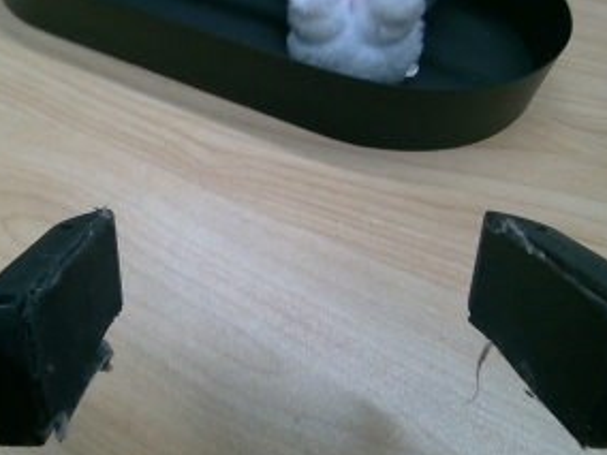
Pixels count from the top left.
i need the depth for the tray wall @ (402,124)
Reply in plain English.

17.8 cm or so.

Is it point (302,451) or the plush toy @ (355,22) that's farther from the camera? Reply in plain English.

The plush toy @ (355,22) is further away.

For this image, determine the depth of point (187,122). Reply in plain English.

The depth is 18.5 cm.

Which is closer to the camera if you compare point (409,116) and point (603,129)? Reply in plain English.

Point (409,116) is closer to the camera.

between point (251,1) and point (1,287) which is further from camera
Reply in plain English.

Point (251,1) is further.

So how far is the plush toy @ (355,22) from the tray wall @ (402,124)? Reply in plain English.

The distance is about 4.1 cm.

